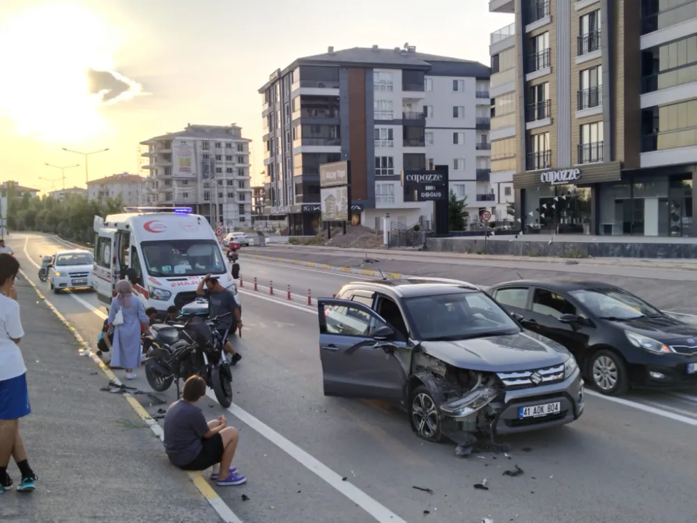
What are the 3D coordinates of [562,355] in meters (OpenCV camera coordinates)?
(2.27, 1.00, 7.16)

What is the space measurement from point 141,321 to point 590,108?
37578 mm

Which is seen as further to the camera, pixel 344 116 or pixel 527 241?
pixel 344 116

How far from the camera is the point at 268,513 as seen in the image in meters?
5.51

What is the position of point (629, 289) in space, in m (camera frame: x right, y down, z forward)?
(8.69, 0.87, 20.89)

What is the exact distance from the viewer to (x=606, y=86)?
40.0 metres

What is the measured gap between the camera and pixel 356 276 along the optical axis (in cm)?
3116

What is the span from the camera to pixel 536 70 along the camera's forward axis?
152ft

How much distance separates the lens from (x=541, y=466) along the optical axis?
21.1ft

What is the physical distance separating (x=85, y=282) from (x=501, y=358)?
868 inches

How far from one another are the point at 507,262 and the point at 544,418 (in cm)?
2609

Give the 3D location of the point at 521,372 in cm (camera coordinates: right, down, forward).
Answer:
(174, 111, 678)

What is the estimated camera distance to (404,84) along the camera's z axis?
78.8 metres

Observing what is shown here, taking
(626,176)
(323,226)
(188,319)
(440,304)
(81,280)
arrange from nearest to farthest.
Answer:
(440,304), (188,319), (81,280), (626,176), (323,226)

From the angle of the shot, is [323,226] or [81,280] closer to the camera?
[81,280]

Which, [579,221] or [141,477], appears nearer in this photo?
[141,477]

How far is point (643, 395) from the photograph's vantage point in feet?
29.5

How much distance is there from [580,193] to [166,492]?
4319 centimetres

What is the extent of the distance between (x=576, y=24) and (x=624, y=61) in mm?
5053

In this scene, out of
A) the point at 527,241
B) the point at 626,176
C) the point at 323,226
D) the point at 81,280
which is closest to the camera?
the point at 81,280

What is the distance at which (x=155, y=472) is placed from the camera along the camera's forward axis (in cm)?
618

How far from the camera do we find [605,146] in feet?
133

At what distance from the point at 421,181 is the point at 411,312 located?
3977 centimetres
